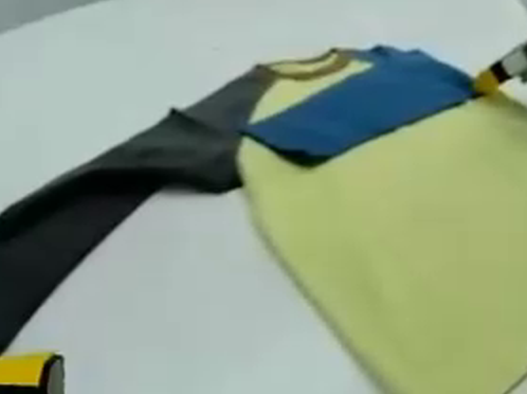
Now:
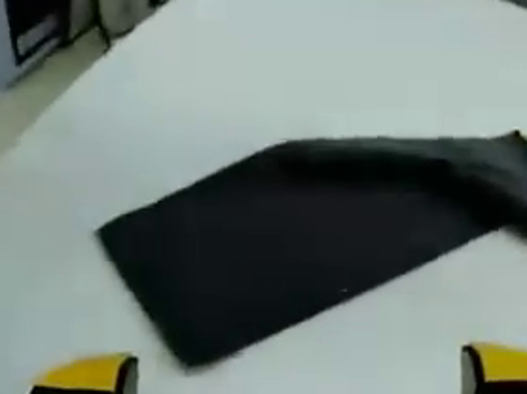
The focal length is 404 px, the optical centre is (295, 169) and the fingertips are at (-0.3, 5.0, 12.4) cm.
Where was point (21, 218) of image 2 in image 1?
out of view
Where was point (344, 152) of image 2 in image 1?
[29, 199]
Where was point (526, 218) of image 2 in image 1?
[176, 176]
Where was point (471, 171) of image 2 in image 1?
[121, 165]
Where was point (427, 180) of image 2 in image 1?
[90, 189]
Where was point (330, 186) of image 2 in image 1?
[34, 225]
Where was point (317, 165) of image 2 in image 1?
[15, 218]
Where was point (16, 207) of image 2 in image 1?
out of view
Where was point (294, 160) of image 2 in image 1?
[2, 222]
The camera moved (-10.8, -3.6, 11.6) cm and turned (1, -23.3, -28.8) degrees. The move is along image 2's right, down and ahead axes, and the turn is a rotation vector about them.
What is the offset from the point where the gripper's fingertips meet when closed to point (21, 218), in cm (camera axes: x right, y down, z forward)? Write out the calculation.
In image 1: out of view, so can't triangulate
Depth by eye ≈ 17.9 cm
Right of the camera ≈ -14.7 cm
Down from the camera ≈ 2.6 cm
Offset = (right, down, depth) − fingertips = (-14.7, 2.6, 17.9) − (-0.3, 5.0, 12.4) = (-14.4, -2.4, 5.5) cm
If I closed now, would that point be between the fingertips? no
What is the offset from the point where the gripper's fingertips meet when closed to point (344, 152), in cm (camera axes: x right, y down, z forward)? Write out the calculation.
In image 1: (29, 199)
Lens distortion: too large to triangulate
Depth by eye ≈ 23.7 cm
Right of the camera = (x − centre x) × depth ÷ focal length = (344 − 295) × 23.7 ÷ 404 = 2.9 cm
Down from the camera = (y − centre y) × depth ÷ focal length = (152 − 169) × 23.7 ÷ 404 = -1.0 cm
Offset = (right, down, depth) − fingertips = (2.9, -1.0, 23.7) − (-0.3, 5.0, 12.4) = (3.2, -6.0, 11.3) cm
If I closed now, would that point be between the fingertips? no
